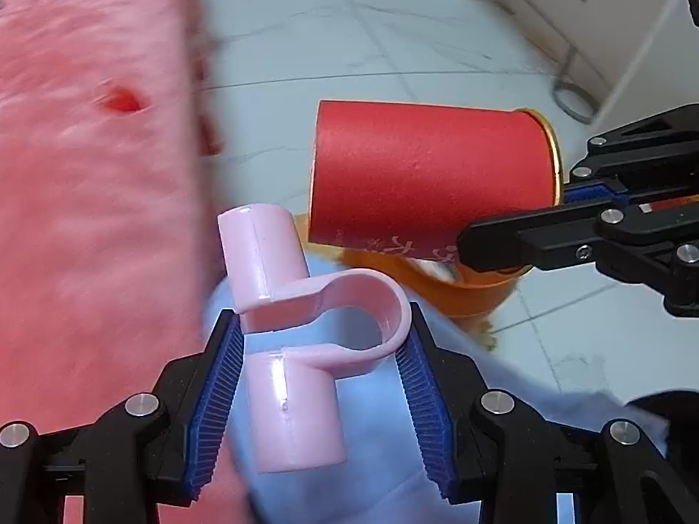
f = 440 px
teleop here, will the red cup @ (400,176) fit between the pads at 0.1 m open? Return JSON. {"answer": true}
